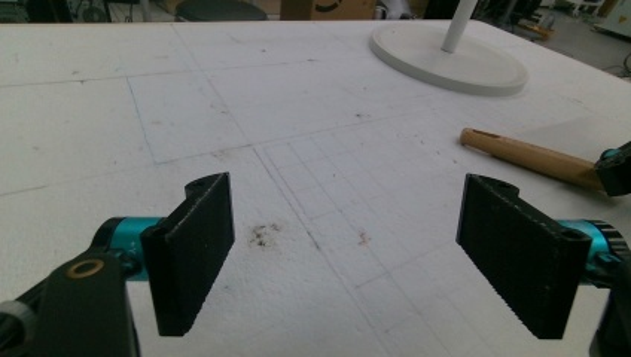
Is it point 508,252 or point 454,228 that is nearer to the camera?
point 508,252

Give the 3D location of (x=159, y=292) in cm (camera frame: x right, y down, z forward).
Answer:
(-3.4, 2.5, 6.9)

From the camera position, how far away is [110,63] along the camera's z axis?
298 millimetres

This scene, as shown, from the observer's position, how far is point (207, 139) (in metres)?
0.235

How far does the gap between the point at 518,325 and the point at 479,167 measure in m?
0.133

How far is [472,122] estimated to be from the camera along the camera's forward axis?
0.315 metres

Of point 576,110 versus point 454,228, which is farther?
point 576,110

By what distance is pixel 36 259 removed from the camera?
148 mm

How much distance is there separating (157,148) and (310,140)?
10.9 centimetres

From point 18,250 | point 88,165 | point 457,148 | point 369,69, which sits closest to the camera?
point 18,250

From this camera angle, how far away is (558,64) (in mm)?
514

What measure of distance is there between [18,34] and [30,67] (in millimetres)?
78

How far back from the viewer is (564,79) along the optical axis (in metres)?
0.461

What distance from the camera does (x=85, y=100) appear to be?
248 mm

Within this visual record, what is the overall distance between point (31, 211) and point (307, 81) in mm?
244

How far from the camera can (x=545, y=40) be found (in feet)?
9.395

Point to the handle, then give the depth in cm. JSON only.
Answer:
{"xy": [533, 156], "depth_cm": 25.6}

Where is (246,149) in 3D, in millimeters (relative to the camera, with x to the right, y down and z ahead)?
(-50, -21, 231)
